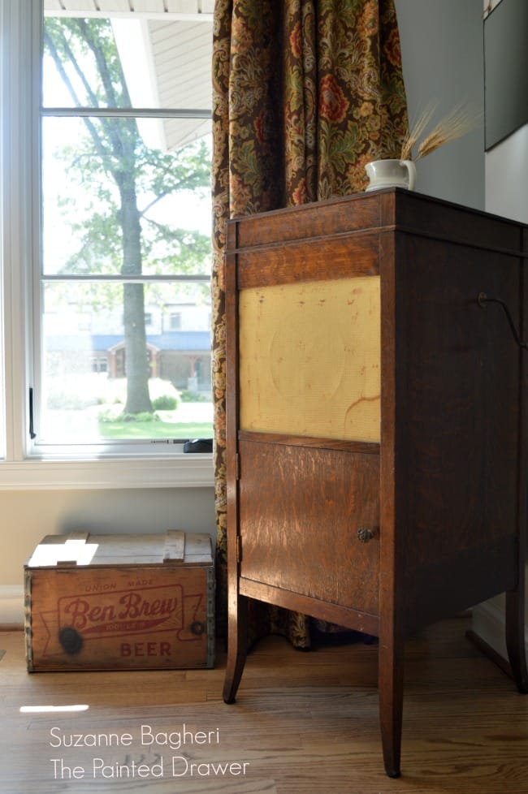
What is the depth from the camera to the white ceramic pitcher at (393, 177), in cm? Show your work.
Edges: (366, 175), (416, 174)
Physical size across the line of sight ~ 11.5 cm
Apparent size = sqrt((416 - 366)**2 + (175 - 174)**2) = 50 px
Focal length ~ 700 px
Depth = focal length * physical size / apparent size = 700 * 11.5 / 50 = 161.0 cm
